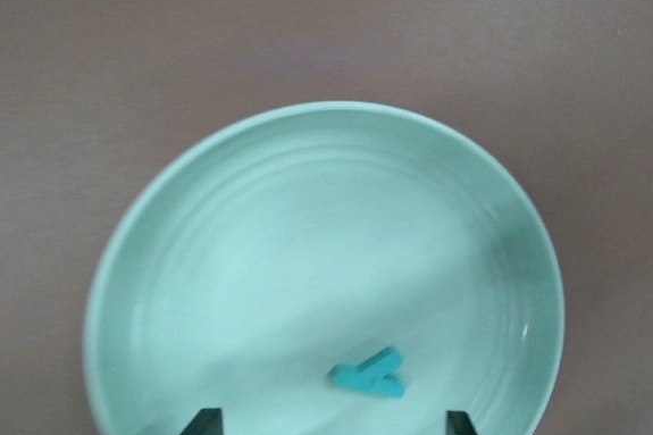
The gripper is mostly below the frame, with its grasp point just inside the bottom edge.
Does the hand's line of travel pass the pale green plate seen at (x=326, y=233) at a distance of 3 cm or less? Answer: No.
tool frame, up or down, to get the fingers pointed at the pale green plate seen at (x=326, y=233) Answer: Up.
